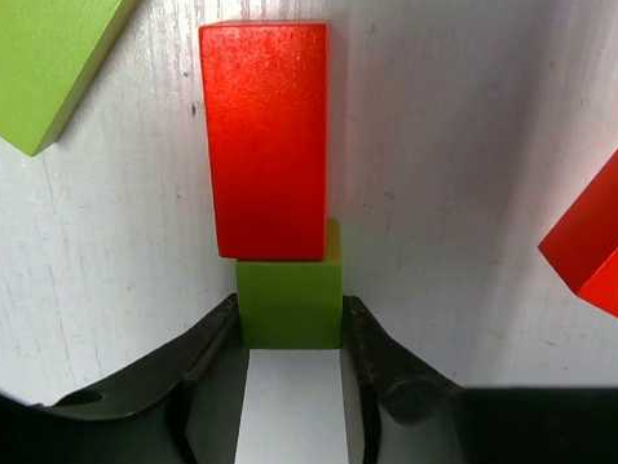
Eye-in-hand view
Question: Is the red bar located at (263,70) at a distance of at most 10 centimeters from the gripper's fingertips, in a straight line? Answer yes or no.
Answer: Yes.

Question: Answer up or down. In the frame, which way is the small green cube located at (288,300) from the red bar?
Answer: Down.

